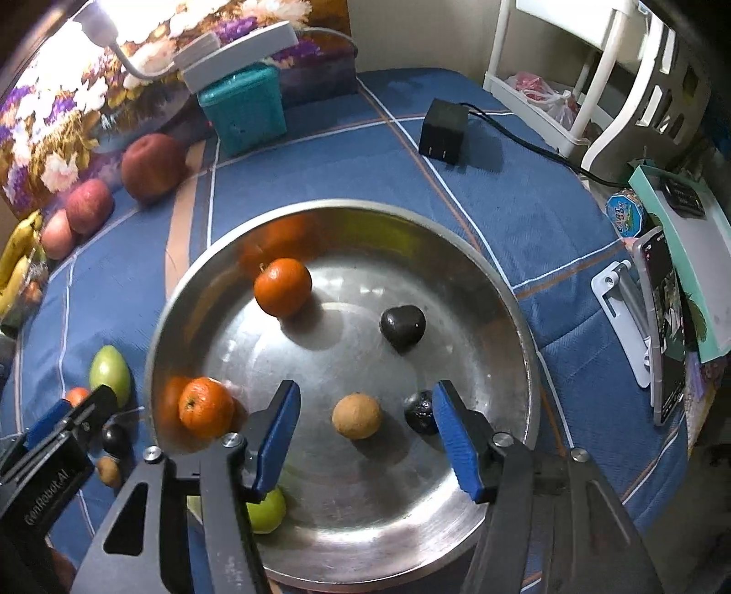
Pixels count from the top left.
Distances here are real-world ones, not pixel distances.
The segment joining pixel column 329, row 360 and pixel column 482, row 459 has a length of 0.117 meters.
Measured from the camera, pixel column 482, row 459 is 0.067 meters away.
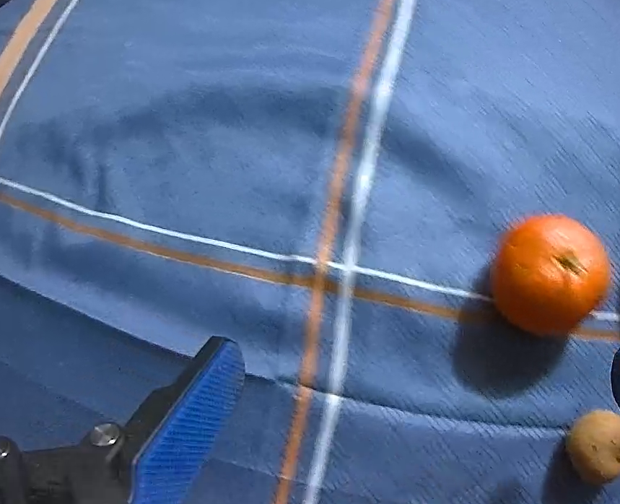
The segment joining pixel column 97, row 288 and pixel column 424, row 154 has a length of 0.139 meters.
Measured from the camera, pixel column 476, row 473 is 0.130 meters away.
